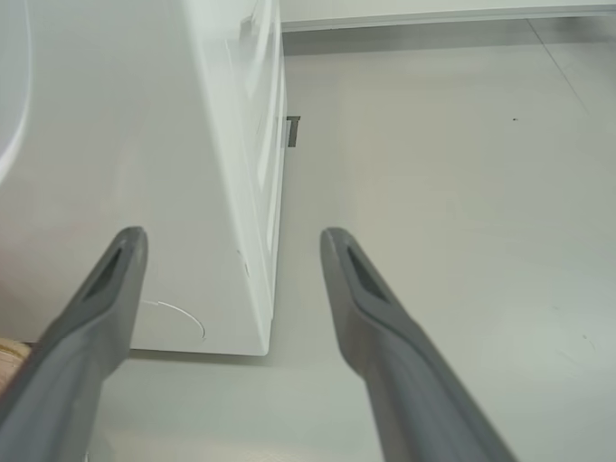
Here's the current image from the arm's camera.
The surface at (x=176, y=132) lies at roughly 223 millimeters from the camera.
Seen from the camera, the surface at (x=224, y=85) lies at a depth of 243 millimeters.
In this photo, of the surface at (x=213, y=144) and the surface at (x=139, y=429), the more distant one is the surface at (x=139, y=429).
